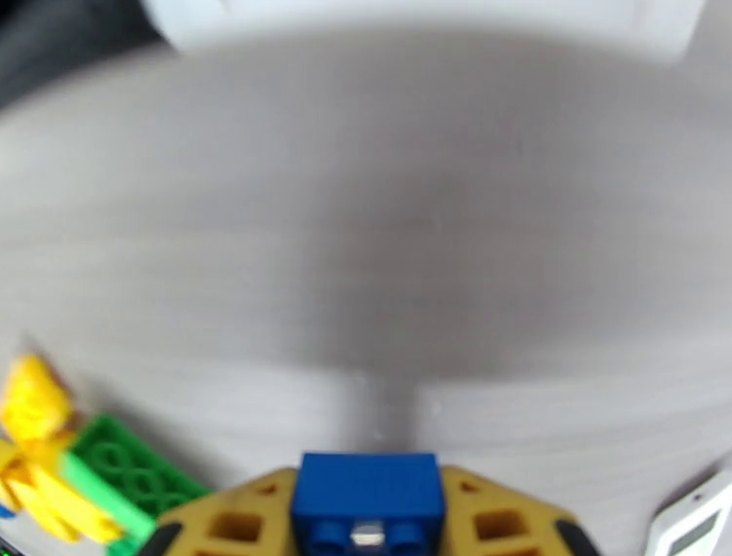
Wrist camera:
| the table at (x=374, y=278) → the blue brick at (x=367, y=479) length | 0.05 m |
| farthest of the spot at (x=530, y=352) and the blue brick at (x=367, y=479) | The spot at (x=530, y=352) |
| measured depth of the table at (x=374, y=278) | 0.11 m |
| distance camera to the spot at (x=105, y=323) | 0.12 m |
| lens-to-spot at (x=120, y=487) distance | 0.11 m |
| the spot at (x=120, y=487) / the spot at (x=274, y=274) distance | 0.10 m |
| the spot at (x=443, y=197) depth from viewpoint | 0.10 m |
